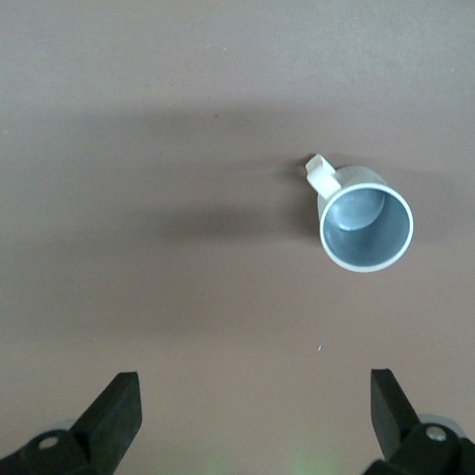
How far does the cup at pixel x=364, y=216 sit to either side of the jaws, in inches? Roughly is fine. 4 to the right
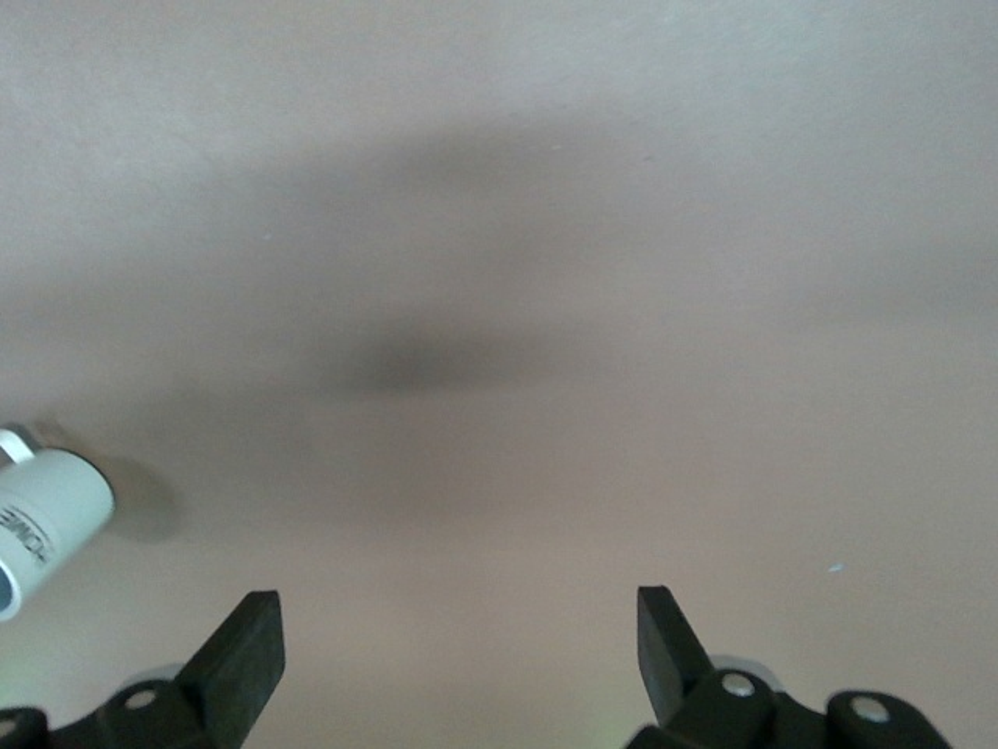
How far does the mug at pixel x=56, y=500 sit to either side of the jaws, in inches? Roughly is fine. 12 to the left
